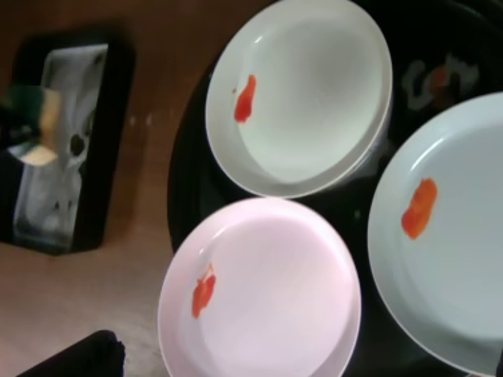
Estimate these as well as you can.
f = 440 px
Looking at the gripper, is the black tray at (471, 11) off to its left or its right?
right

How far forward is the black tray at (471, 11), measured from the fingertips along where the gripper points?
29.7 centimetres

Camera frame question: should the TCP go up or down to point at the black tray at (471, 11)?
up

